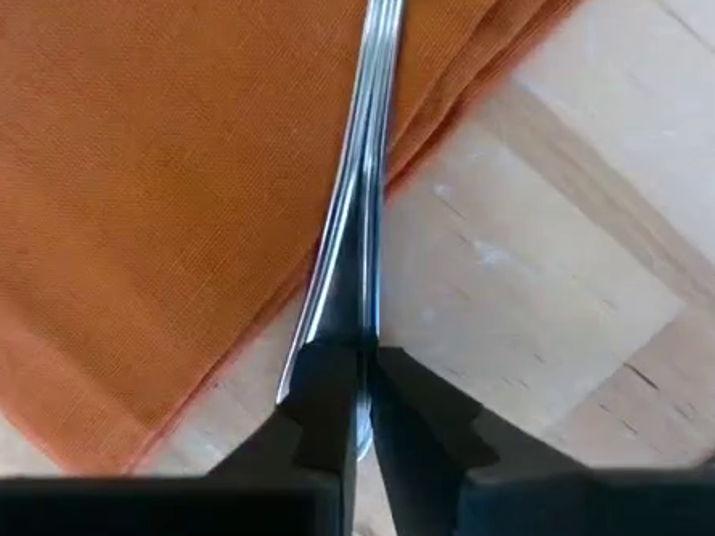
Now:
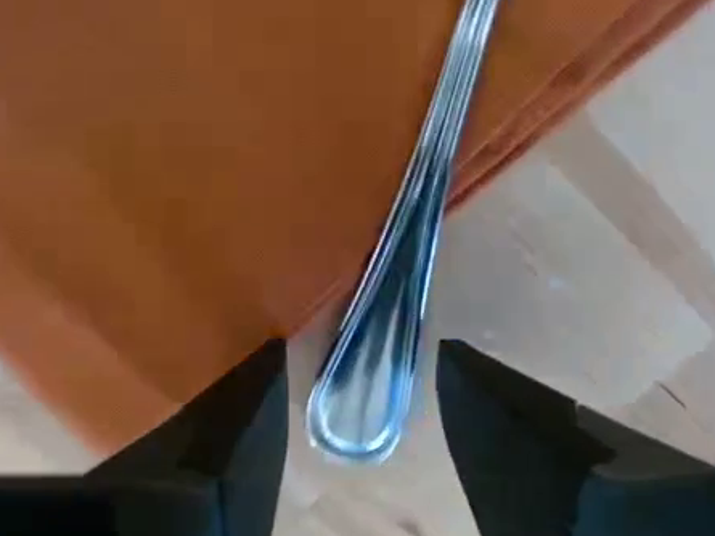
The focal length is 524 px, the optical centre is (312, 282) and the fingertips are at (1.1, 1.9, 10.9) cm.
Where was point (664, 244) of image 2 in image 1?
[612, 206]
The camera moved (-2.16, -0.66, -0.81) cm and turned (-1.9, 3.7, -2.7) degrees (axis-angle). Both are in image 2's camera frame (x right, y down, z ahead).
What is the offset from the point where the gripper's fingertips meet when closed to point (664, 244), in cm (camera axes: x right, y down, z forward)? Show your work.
Same point in image 1: (612, 206)
Lens distortion: small
Without the rotation = (612, 206) rotated by (1.9, -3.7, 2.7) degrees = (573, 204)
Shift in x = 573 - 664 = -91 px
Pixels from centre = 573 - 312 = 261 px
Depth = (focal length * move right - pixels from centre * move ahead) / shift = (524 * (-2.16) - 261 * (-0.81)) / (-91) = (-1131.84 - (-211.41)) / (-91) = -920.43 / (-91) = 10.1 cm
Right of the camera = (x - centre x) * depth / focal length = (664 - 312) * 10.1 / 524 = 6.8 cm
Down from the camera = (y - centre y) * depth / focal length = (244 - 282) * 10.1 / 524 = -0.7 cm
Offset = (right, down, depth) - fingertips = (6.8, -0.7, 10.1) - (1.1, 1.9, 10.9) = (5.7, -2.6, -0.8) cm
Between the fingers? no
